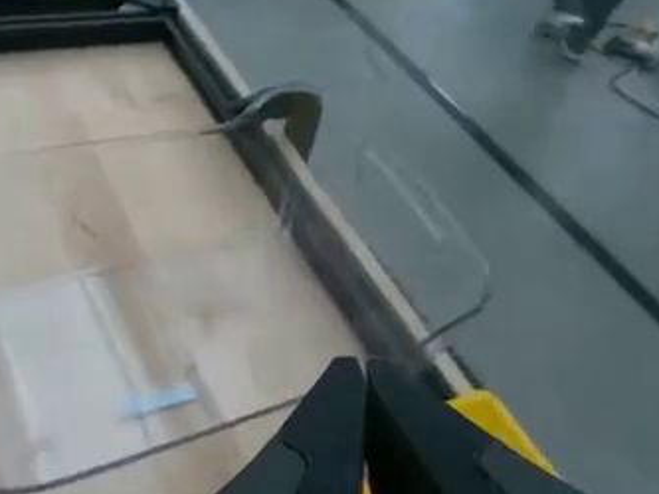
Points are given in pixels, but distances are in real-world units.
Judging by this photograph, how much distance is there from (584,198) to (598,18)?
55.79 inches

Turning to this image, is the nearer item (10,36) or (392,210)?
(392,210)

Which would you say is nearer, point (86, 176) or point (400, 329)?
point (400, 329)

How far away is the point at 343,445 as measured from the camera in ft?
0.238

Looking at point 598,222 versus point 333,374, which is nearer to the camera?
point 333,374

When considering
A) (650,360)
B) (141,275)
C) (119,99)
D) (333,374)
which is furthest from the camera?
(650,360)

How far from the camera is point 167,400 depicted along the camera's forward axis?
12.31 inches

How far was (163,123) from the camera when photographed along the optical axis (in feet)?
1.531

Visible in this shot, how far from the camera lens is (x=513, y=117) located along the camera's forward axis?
2.278 meters

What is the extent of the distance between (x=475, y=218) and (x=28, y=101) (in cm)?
151.6

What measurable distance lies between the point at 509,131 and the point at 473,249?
65.8cm

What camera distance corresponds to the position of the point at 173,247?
385 mm

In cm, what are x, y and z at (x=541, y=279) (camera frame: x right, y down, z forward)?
(55.4, 8.7, 171.2)

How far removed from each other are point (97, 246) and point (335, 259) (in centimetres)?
14.1

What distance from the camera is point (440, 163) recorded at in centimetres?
198.1

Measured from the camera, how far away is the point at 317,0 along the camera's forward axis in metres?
2.570

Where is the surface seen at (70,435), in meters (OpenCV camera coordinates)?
(-0.119, 0.087, 0.289)

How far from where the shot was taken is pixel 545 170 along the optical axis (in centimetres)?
208.1

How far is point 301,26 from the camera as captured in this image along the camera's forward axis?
238.3 centimetres

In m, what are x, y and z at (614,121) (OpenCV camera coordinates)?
(1.043, -0.459, 2.421)

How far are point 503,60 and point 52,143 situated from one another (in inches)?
94.60

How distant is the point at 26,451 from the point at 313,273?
0.187 meters

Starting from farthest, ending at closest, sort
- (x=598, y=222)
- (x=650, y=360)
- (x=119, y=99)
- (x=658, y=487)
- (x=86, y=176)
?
(x=598, y=222), (x=650, y=360), (x=658, y=487), (x=119, y=99), (x=86, y=176)
